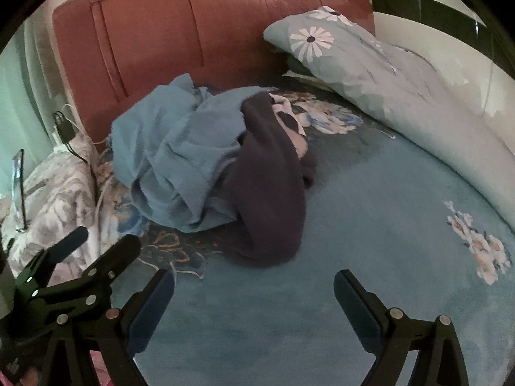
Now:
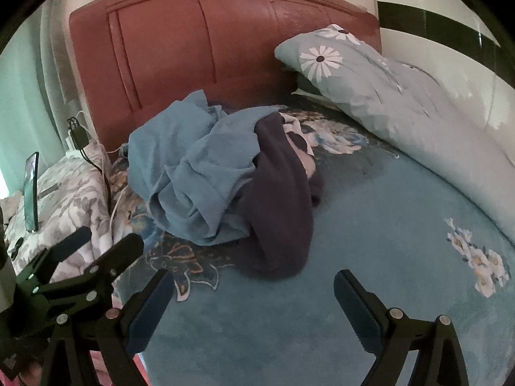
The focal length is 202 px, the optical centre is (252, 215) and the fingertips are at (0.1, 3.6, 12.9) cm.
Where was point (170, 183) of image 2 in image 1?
[151, 167]
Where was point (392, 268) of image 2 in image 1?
[390, 254]
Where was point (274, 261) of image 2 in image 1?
[262, 247]
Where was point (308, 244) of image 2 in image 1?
[300, 229]
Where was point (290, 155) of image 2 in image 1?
[280, 134]
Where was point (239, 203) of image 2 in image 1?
[224, 185]
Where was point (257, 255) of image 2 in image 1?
[245, 241]
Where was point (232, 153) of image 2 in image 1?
[215, 132]
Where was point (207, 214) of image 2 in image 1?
[190, 198]
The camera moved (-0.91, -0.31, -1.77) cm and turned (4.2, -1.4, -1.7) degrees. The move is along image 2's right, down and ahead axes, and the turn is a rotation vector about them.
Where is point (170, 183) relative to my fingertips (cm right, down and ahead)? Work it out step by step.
In image 1: (151, 167)
Lens distortion: too large to triangulate
Depth ≈ 23.4 cm
Right of the camera ≈ -10.2 cm
Down from the camera ≈ -4.1 cm
Offset = (right, down, depth) - fingertips = (-10.2, -4.1, 23.4) - (0.1, 3.6, 12.9) = (-10.3, -7.7, 10.5) cm
If I closed now, would that point be between the fingertips? no
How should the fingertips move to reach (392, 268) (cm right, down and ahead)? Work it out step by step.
In image 1: (390, 254)
Lens distortion: too large to triangulate
Depth ≈ 21.8 cm
Right of the camera ≈ 19.0 cm
Down from the camera ≈ 7.1 cm
Offset = (right, down, depth) - fingertips = (19.0, 7.1, 21.8) - (0.1, 3.6, 12.9) = (18.9, 3.5, 8.9) cm
If I closed now, would that point be between the fingertips? no
